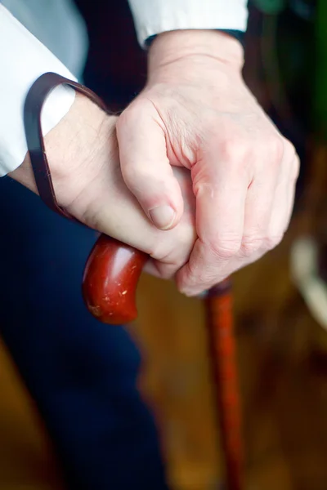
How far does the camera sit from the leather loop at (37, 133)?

approximately 49.1 cm

